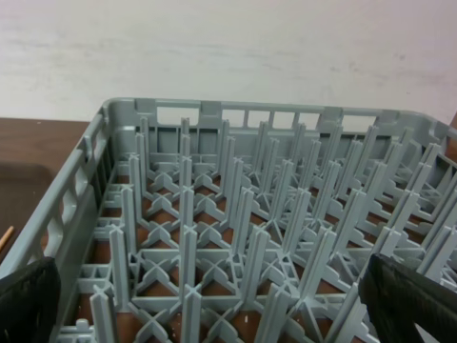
**How far do I shift left or right to line up with the brown tray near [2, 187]? Report lengths in millimeters. Format: JSON Use signs: + is right.**
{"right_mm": -269}

**Tell me the along-axis distance from the gripper's tips to the brown tray. Report lengths in millimeters. Format: JSON**
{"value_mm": 283}

